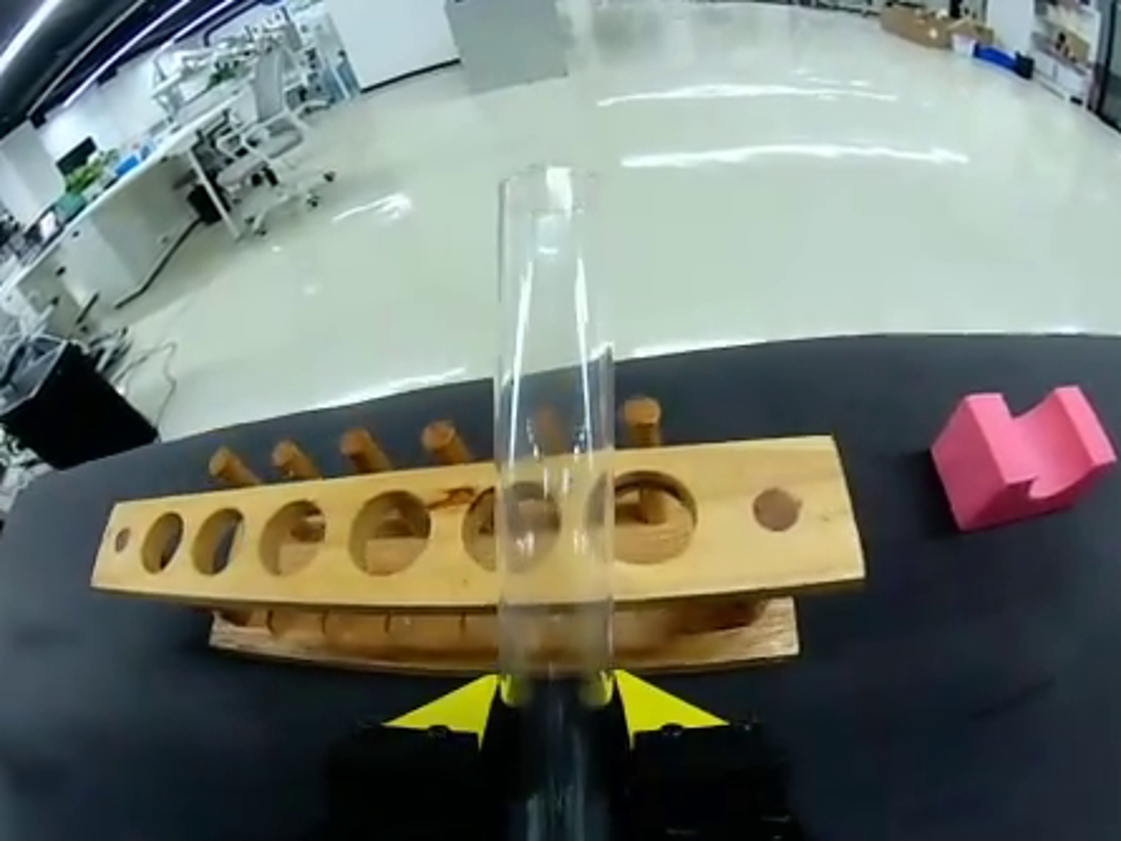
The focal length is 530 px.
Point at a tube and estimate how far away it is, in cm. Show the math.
Position in the image: (557, 376)
Endpoints: (500, 592), (610, 592)
Apparent span = 610 - 500 = 110 px
Actual span ≈ 2.0 cm
Depth = focal length × actual span / apparent span = 530 × 2.0 / 110 = 9.6 cm
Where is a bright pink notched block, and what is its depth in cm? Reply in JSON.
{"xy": [1011, 467], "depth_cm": 14.7}
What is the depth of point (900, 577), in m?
0.172
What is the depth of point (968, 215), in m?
1.548
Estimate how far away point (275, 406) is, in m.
1.485
